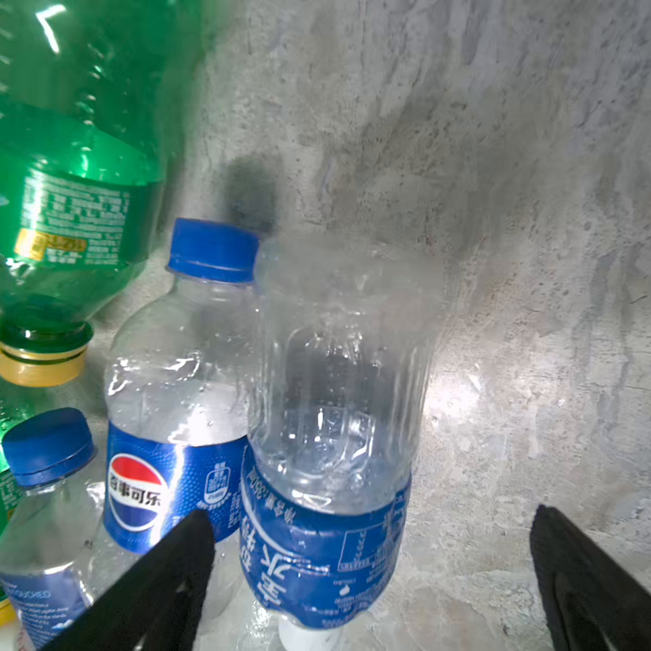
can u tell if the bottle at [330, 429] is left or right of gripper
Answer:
left
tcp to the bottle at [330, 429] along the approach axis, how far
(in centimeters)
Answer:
about 2.3 cm
